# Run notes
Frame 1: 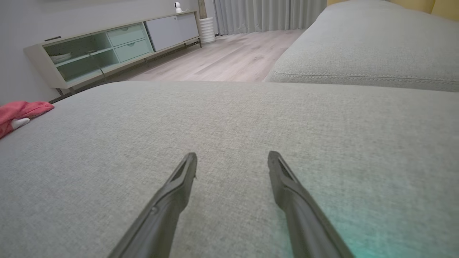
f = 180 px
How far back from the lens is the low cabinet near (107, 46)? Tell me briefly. Its depth is about 165.6cm.
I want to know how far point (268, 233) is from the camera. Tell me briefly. It's 8.3cm away.
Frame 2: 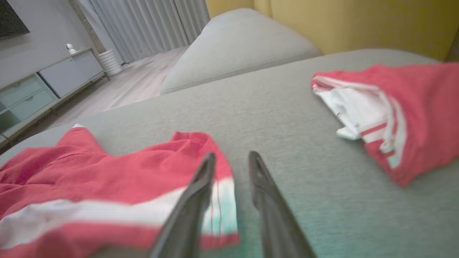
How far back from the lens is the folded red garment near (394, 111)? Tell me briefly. Looks like 13.9cm.
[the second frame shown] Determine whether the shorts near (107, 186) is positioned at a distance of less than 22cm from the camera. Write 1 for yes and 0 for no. 1
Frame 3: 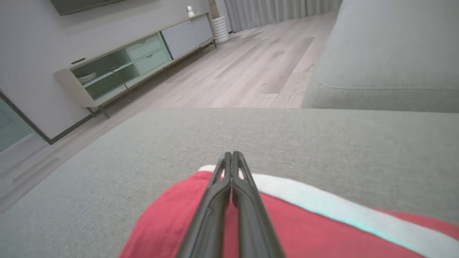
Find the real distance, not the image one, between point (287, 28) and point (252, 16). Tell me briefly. I'd say 109.0cm.
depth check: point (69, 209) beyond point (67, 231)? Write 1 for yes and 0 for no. 1
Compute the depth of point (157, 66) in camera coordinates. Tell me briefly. The camera is 195.3cm from point (157, 66).
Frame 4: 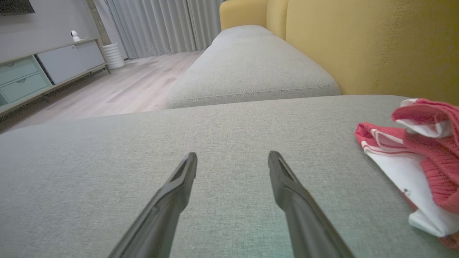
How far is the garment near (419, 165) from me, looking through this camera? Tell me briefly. It's about 14.4cm away.
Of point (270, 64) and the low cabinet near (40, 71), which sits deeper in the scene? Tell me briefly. The low cabinet near (40, 71), I'd say.
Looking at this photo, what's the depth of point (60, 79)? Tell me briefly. It's roughly 184.0cm from the lens.
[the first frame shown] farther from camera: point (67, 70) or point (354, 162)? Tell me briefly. Point (67, 70) is deeper.
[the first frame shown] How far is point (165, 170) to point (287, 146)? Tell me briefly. My estimate is 9.0cm.
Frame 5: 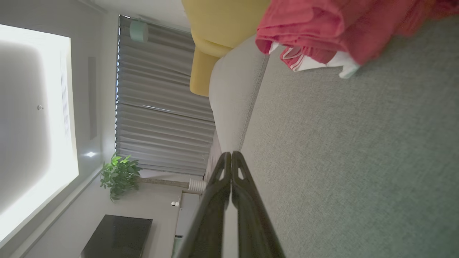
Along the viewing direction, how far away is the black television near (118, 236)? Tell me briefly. It's about 233.5cm away.
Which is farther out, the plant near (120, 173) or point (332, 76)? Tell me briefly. It would be the plant near (120, 173).
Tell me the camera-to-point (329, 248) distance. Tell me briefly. Point (329, 248) sits about 14.5cm away.
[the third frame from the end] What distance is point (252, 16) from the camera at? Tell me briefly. 313.1cm, roughly.
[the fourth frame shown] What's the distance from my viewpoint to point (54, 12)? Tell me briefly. The depth is 198.3cm.
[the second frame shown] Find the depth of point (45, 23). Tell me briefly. Somewhere near 204.2cm.
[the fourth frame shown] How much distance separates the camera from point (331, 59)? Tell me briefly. About 59.6cm.
